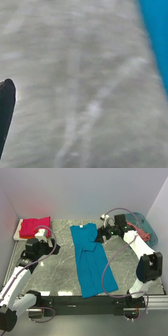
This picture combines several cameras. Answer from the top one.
From where the picture was taken, point (160,48) is about 37.8 centimetres away.
Along the camera's viewing axis, point (4,38) is 34.8 centimetres out.
Point (8,155) appears at a camera distance of 33.2 centimetres.
In camera coordinates, point (73,149) has a depth of 34.5 centimetres.
Out of point (2,94) and point (133,33), the one further from the camera is point (133,33).
The direct distance between point (2,94) and point (133,33) works out to 27.0 centimetres.
Straight-line distance, point (73,149) to point (154,108): 11.1 centimetres.
Along the camera's viewing axis, point (154,108) is 37.1 centimetres out.
